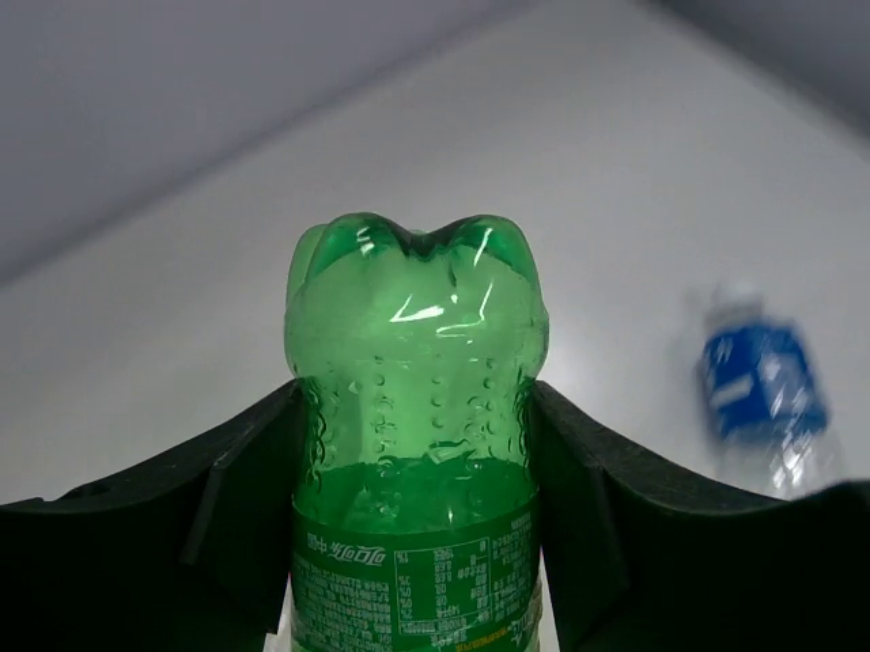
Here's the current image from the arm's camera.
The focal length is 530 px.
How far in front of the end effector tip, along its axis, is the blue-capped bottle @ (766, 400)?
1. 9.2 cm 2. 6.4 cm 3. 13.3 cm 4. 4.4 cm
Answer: 1
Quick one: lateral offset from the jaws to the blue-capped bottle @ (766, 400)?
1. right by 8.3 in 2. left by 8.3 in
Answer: 1
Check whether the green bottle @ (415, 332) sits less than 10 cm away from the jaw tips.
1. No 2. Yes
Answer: 2
